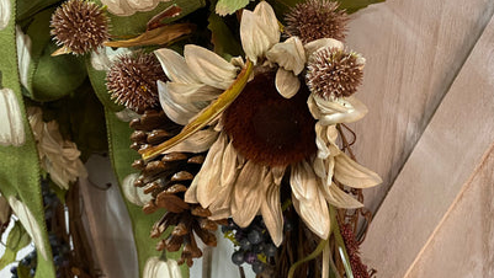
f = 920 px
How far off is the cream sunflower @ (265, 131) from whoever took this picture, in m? 0.781
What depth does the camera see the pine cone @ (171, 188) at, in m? 0.795
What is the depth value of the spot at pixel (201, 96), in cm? 77.6
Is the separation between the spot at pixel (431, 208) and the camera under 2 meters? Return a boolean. True
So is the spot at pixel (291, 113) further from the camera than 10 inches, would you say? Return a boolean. True
